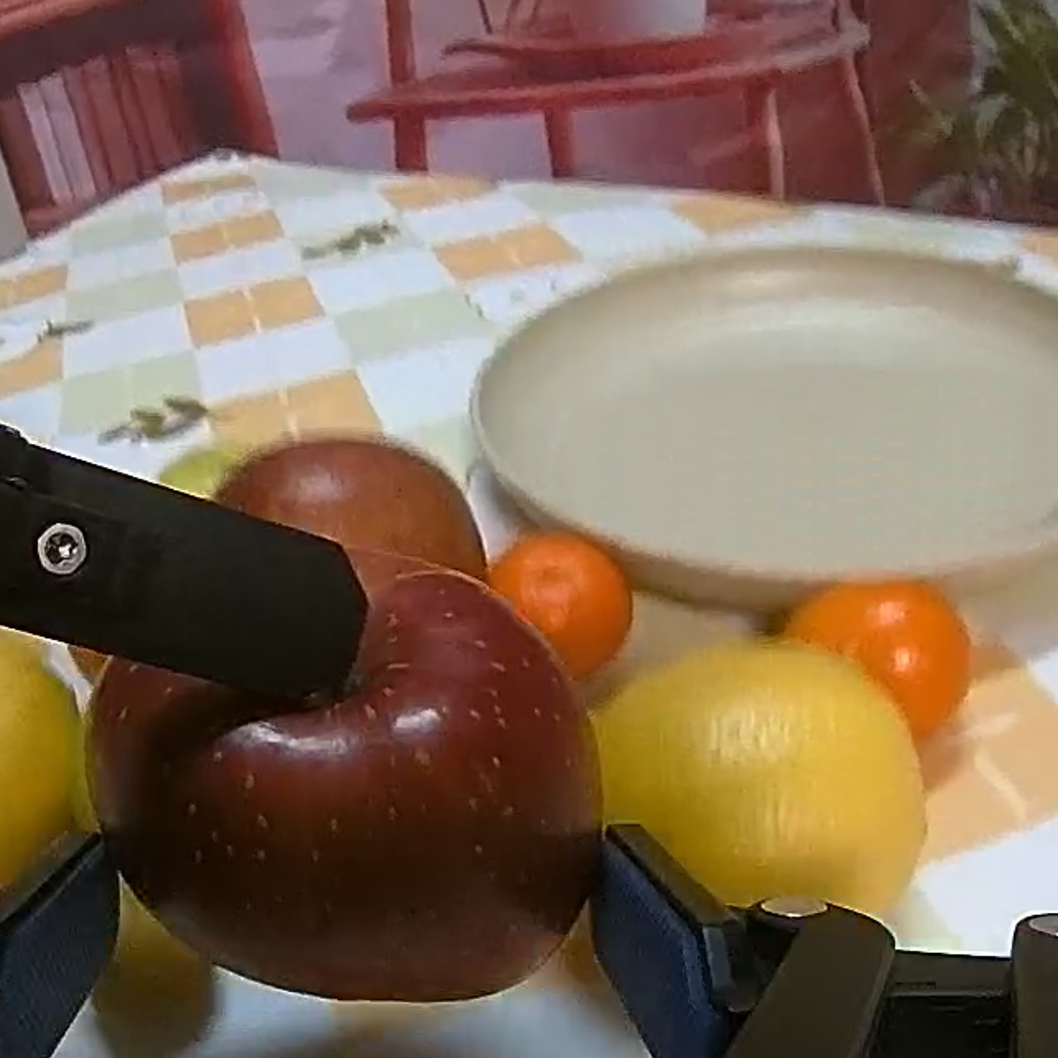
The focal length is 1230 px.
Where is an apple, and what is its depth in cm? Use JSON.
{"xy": [405, 838], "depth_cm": 12.1}
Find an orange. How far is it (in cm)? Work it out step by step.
Pixel: (552, 578)
Edges: (520, 539), (621, 647)
Size in pixels = √((621 - 520)² + (647 - 539)²) = 148 px
Physical size ≈ 3.4 cm
Depth = focal length · physical size / size in pixels = 1230 · 3.4 / 148 = 28.3 cm
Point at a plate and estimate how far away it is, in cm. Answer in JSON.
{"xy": [761, 423], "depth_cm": 35.3}
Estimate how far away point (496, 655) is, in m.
0.131
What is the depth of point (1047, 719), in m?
0.237
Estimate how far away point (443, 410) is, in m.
0.407
